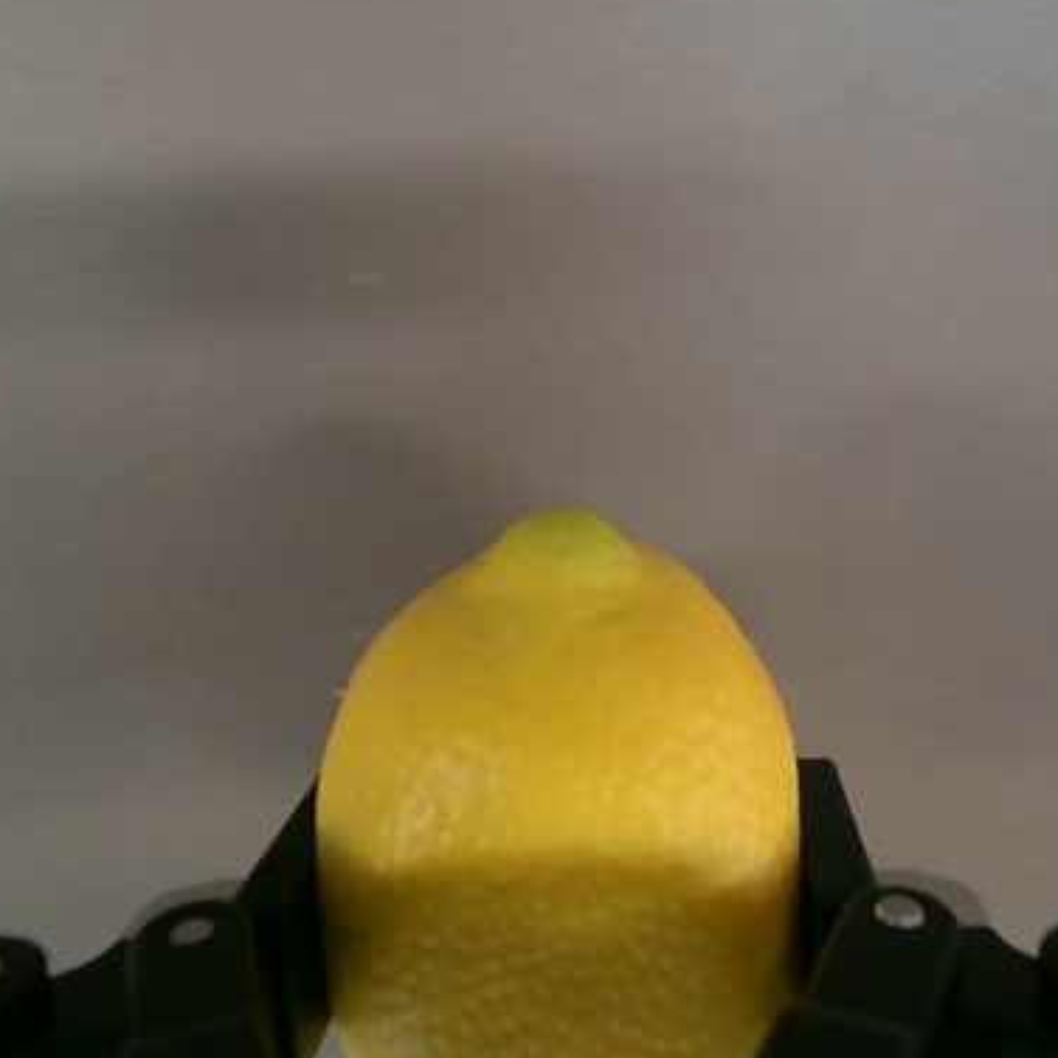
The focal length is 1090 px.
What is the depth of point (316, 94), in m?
0.216
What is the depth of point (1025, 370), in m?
0.234
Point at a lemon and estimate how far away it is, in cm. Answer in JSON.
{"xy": [558, 786], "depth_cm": 11.4}
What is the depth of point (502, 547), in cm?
14.0
